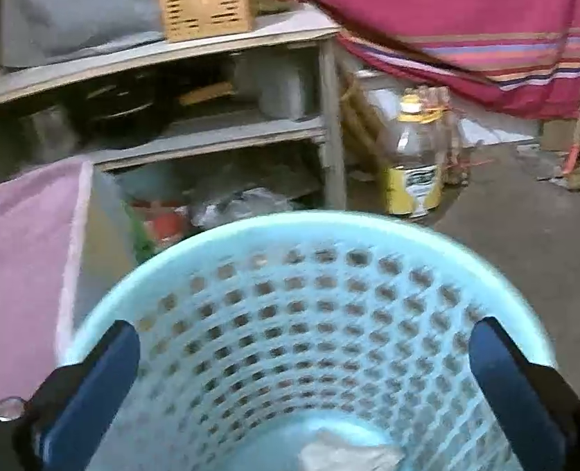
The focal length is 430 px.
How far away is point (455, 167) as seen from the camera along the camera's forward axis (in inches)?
46.52

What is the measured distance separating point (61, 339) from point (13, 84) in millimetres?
672

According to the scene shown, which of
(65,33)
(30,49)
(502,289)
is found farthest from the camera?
(30,49)

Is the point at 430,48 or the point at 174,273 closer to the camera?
the point at 174,273

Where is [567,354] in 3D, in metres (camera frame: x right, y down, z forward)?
(0.546, 0.251, 0.697)

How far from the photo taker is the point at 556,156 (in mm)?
1242

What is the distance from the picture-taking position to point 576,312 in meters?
0.77

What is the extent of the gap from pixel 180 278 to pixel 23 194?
26.6 centimetres

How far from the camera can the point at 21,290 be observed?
0.29 metres

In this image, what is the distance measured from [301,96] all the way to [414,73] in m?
0.50

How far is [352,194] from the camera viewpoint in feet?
3.78

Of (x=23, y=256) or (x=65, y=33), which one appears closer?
(x=23, y=256)

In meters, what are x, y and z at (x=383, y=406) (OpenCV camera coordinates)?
(0.083, 0.156, 0.358)

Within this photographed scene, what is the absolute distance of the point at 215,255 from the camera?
287mm

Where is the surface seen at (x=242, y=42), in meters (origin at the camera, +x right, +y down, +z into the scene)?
(-0.077, -0.306, 0.629)

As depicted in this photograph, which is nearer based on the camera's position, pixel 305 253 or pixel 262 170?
pixel 305 253

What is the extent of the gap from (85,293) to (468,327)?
0.28 m

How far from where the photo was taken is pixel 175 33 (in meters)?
0.66

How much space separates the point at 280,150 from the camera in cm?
106.7

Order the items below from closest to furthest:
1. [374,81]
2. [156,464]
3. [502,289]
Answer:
[502,289]
[156,464]
[374,81]

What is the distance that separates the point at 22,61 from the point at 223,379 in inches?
34.98

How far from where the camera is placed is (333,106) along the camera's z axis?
724 millimetres

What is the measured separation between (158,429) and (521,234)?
1017mm
